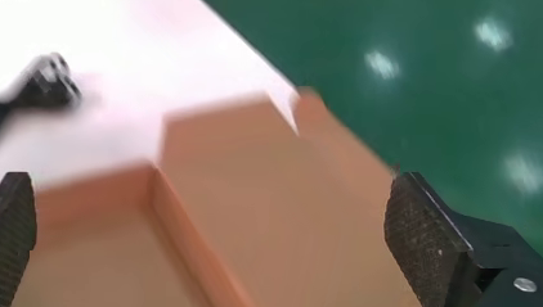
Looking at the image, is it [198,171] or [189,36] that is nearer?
[198,171]

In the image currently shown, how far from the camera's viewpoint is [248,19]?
2.441 meters

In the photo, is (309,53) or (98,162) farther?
(309,53)

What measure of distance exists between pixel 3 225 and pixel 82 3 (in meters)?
0.797

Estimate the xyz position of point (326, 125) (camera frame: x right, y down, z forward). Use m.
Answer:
(0.057, -0.032, 0.647)

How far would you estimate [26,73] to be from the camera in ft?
2.106

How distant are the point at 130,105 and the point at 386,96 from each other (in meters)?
1.617

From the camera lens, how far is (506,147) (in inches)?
81.11

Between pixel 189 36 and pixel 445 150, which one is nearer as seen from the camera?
pixel 189 36

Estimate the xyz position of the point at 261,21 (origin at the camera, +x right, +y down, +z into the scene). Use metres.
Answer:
(-0.050, -0.573, 2.456)

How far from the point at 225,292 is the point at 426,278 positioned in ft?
1.184

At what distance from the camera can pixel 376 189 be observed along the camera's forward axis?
59.4 centimetres

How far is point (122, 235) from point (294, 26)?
203.3cm

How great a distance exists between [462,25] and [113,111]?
2.228 m

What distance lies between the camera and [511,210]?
1.859m

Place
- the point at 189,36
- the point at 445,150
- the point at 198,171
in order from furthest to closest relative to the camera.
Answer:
the point at 445,150, the point at 189,36, the point at 198,171

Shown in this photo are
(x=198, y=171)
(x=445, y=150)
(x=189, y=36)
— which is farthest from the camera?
(x=445, y=150)

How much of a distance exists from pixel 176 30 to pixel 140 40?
0.062m

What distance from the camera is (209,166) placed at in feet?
1.831

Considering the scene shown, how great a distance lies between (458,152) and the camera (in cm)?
201.4

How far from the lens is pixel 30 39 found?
29.17 inches

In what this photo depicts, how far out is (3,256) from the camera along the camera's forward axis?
11.4 centimetres

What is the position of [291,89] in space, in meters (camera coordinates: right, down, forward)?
(0.023, -0.086, 0.764)
